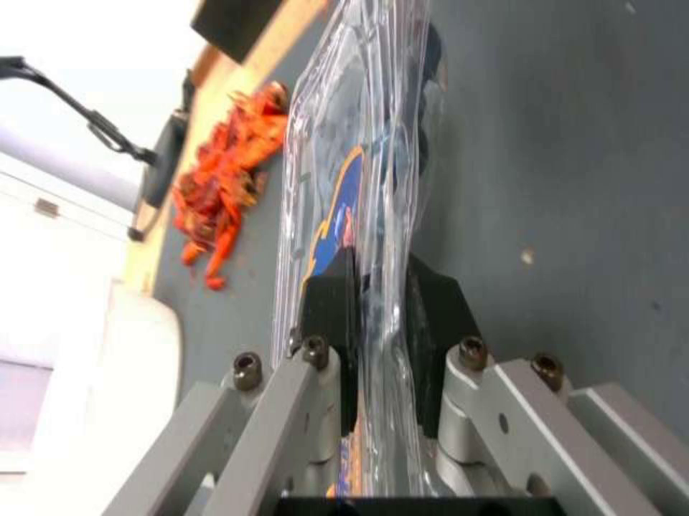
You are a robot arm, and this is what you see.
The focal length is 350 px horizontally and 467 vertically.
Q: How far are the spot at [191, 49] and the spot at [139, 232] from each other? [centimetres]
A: 29.5 cm.
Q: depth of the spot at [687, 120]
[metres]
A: 0.121 m.
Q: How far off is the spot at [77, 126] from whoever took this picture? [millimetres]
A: 845 mm.
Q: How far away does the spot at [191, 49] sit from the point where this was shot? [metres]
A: 0.651 m.
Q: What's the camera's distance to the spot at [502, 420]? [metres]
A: 0.081 m.
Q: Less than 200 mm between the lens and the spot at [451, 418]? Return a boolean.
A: True
